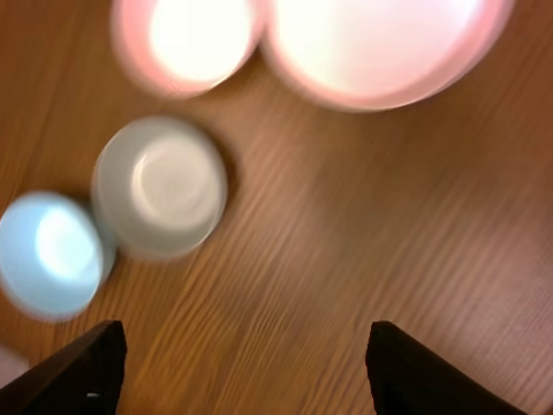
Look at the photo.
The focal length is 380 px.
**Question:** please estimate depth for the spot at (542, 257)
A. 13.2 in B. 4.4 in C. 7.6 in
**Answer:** A. 13.2 in

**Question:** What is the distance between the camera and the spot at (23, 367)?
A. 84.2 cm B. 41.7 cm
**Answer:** B. 41.7 cm

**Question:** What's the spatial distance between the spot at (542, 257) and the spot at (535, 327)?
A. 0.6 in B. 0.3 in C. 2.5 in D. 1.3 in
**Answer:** C. 2.5 in

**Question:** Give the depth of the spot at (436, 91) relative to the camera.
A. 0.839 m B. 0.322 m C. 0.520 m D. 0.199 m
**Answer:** B. 0.322 m

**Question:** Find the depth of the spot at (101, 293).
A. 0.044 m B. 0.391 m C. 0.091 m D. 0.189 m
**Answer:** B. 0.391 m

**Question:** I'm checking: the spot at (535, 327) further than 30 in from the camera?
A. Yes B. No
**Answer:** B. No

